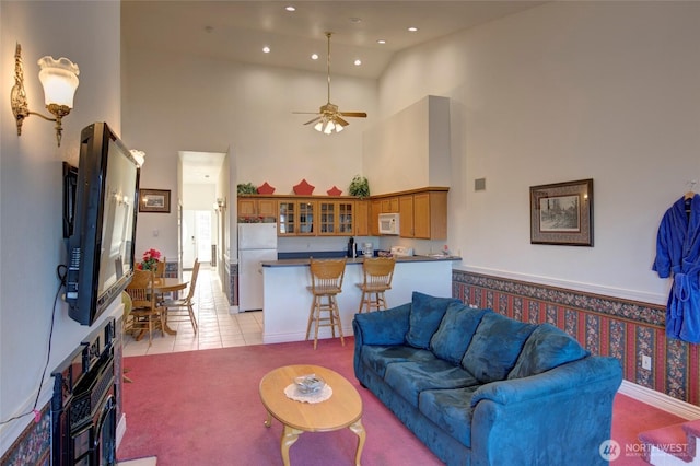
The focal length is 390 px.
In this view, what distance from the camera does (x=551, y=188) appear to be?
437 centimetres

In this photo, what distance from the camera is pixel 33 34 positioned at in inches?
59.3

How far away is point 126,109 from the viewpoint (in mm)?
6754

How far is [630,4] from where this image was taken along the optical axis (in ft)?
11.8

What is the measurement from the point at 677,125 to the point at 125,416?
5140 millimetres

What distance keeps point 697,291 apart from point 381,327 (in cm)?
252

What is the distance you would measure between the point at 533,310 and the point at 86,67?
474 cm

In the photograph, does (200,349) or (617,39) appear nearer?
(617,39)

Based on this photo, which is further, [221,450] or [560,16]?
[560,16]

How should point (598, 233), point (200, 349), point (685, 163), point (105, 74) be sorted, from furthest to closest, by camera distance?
point (200, 349) > point (598, 233) > point (685, 163) > point (105, 74)

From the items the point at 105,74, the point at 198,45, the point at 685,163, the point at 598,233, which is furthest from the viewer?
the point at 198,45

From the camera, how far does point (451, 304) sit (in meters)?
3.60

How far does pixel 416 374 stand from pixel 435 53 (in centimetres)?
529

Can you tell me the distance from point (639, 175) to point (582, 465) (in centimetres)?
255

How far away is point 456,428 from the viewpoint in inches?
90.0

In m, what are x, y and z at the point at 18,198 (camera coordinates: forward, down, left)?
(1.37, -0.12, 1.16)

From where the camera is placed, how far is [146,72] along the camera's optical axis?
7.07 meters

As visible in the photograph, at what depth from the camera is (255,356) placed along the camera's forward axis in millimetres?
4734

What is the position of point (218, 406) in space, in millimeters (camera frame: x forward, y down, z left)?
(3426, 1512, 1149)

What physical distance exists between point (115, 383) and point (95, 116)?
1.74 m

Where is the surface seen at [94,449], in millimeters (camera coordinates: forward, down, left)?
(1848, 1016, 1201)

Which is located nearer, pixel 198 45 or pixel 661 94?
pixel 661 94

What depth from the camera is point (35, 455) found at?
1.44 m
